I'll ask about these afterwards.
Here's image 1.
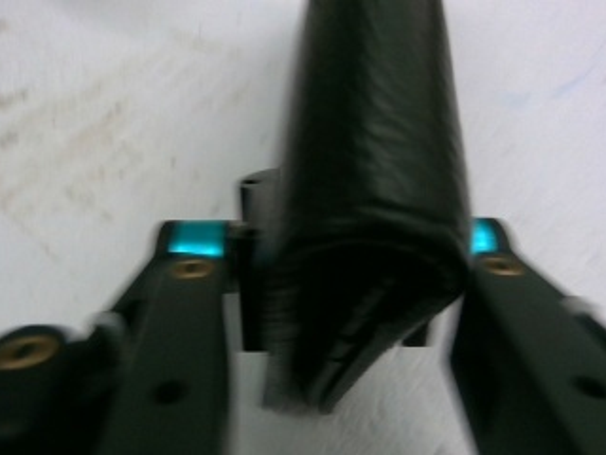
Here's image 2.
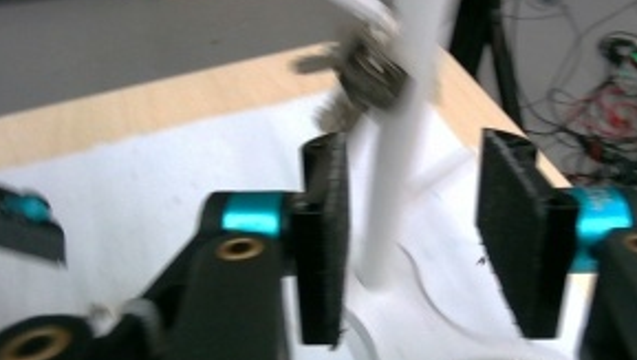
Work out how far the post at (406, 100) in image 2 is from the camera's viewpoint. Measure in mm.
177

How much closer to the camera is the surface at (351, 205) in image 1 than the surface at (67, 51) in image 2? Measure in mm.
1555

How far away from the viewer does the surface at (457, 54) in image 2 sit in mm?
1305

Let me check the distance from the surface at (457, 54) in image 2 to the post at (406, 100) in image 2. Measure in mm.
1224

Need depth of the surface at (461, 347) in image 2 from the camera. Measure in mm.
264

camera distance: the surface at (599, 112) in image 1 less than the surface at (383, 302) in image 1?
no

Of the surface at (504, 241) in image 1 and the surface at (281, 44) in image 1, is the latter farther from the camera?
yes

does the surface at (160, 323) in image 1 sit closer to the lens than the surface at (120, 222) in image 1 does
yes

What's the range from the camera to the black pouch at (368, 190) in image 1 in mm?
63

